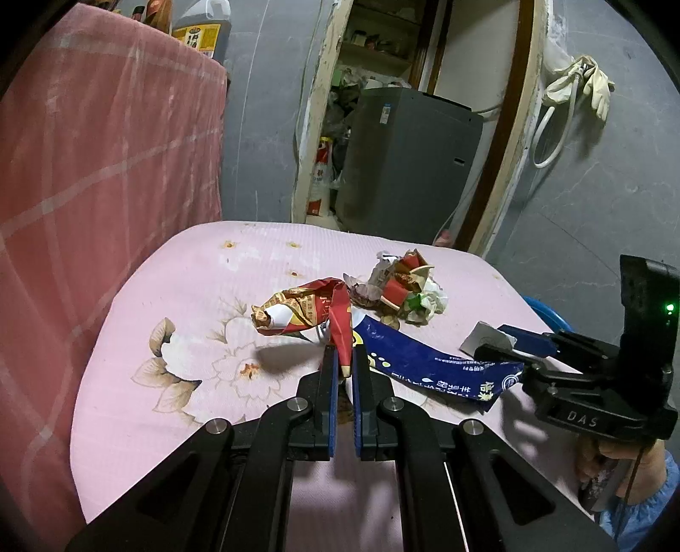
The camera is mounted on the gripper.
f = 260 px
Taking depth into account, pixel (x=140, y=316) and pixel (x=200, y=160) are 0.343 m apart.
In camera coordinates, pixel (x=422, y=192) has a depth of 1.137 m.
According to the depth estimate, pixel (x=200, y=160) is 0.371 m from the camera.
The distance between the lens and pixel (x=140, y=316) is 0.151 m.
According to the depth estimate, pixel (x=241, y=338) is 0.157 m from the camera.
